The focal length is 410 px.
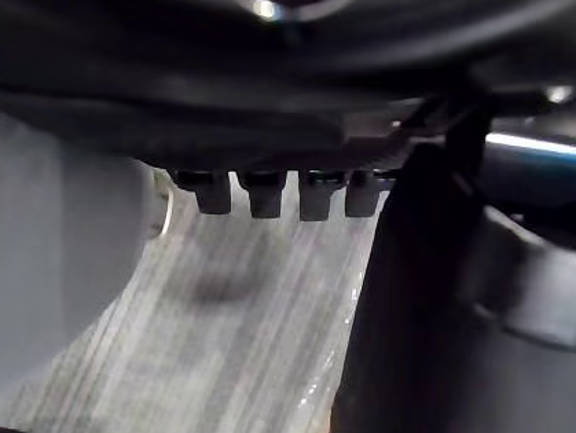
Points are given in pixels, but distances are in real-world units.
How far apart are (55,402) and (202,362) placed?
208 mm

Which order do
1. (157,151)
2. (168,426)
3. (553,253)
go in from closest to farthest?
(553,253) → (157,151) → (168,426)

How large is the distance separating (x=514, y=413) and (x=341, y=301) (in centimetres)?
66.7

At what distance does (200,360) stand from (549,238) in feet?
2.113

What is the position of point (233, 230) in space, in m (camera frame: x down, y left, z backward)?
(0.021, 0.082, -0.618)

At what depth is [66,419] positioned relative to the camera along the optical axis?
1.883 ft

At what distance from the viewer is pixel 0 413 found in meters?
0.547

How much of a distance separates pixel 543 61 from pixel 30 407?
2.300 feet

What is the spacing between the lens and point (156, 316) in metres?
0.597

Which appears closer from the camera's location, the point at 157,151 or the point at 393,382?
the point at 393,382

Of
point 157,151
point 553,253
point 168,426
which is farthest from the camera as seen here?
point 168,426

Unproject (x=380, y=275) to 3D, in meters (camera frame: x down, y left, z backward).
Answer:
(0.009, -0.014, -0.063)

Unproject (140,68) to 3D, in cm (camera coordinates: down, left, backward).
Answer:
(-1.8, 1.8, -5.2)

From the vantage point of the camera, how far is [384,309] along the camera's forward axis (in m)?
0.060

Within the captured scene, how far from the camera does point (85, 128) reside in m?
0.069

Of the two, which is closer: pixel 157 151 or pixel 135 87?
pixel 135 87

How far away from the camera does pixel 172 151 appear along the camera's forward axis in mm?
81

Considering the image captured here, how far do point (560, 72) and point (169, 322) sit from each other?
61.8cm

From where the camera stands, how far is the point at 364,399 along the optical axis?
0.062m

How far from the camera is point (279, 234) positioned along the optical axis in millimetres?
643

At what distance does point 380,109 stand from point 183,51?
1.03 inches

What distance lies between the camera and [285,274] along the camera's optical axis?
0.654 m

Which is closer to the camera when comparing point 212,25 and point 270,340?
point 212,25
